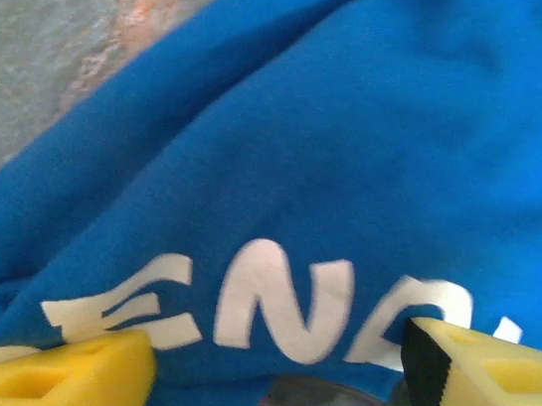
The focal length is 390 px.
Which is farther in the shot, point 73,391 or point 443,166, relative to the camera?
point 443,166

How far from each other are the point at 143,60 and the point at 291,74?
33 millimetres

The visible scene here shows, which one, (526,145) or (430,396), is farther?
(526,145)

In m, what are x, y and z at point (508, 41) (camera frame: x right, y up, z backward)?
(0.059, 0.040, -0.095)

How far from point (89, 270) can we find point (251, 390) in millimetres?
55

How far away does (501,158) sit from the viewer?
0.099m

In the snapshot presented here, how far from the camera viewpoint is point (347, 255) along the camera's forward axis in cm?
9.7

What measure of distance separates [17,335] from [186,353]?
1.47 inches

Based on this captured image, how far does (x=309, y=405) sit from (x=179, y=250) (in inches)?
2.37

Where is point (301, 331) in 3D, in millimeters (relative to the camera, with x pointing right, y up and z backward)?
(8, -33, -100)

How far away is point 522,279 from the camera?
10.8 centimetres

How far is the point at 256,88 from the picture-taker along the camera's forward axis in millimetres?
86

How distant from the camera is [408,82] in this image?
0.298 ft

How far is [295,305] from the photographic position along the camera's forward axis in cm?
9.8

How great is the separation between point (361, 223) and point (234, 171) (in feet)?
0.110

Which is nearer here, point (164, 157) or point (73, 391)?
point (73, 391)

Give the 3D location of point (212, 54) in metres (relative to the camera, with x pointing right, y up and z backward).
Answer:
(-0.013, 0.033, -0.086)

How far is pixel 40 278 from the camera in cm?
8.3

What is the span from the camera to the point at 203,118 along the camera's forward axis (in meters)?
0.087

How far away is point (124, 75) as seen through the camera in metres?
0.084

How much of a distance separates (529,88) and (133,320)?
113 millimetres
